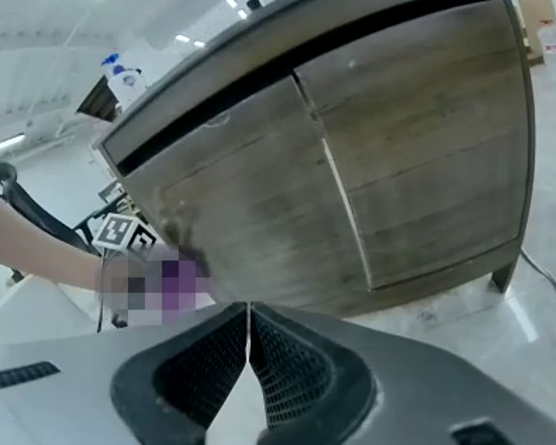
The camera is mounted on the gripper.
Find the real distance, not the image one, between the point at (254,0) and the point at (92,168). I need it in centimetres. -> Around 560.9 centimetres.
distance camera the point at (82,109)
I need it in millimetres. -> Around 2827 millimetres.
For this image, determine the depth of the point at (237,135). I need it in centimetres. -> Around 29.8 centimetres.
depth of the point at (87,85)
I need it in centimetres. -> Around 241.5 centimetres.
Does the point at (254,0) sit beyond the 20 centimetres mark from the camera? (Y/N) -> Y.
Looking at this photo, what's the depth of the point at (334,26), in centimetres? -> Around 20.2 centimetres.
